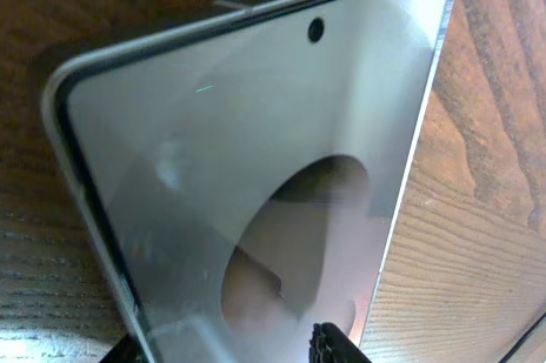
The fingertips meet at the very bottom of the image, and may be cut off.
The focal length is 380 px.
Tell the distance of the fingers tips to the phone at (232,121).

58 millimetres

